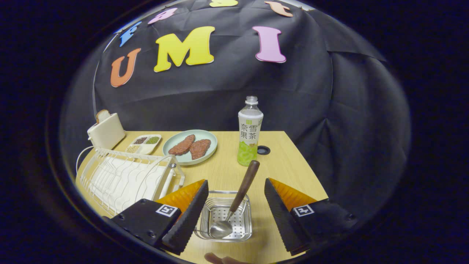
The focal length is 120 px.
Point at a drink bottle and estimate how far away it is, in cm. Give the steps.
Position in the image: (250, 132)
Edge pixels: (239, 130), (259, 131)
Size in pixels = √((259 − 239)² + (131 − 130)²) = 20 px
Actual size ≈ 4.6 cm
Depth = focal length × actual size / size in pixels = 120 × 4.6 / 20 = 27.6 cm
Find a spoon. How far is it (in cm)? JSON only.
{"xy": [234, 205], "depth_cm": 12.7}
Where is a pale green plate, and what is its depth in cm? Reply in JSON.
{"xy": [210, 141], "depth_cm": 42.1}
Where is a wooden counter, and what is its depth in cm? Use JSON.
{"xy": [289, 165], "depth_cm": 32.2}
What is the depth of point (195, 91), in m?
0.518
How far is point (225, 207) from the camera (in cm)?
19.9
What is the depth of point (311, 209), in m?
0.057
